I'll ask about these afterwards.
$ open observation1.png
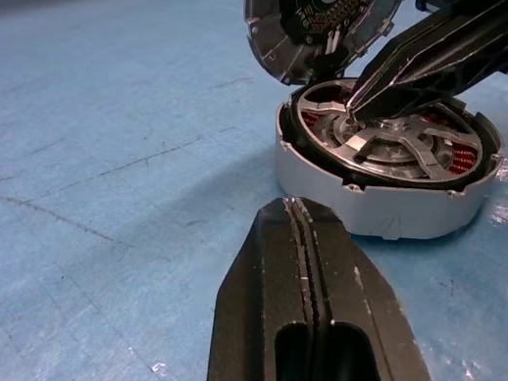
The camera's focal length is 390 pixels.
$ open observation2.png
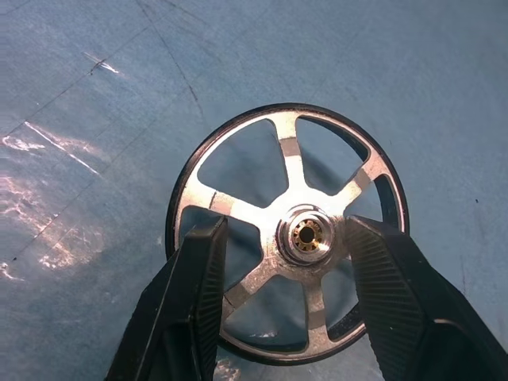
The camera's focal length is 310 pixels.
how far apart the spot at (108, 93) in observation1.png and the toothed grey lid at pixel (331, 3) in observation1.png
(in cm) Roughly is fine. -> About 16cm.
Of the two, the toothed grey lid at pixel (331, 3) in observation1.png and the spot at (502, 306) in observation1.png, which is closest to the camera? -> The spot at (502, 306) in observation1.png.
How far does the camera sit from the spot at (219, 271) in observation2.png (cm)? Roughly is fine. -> About 9cm.
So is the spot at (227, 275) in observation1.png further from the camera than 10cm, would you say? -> Nope.
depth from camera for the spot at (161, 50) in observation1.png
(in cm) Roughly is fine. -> About 32cm.
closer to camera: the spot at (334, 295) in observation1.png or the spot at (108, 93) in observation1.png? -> The spot at (334, 295) in observation1.png.
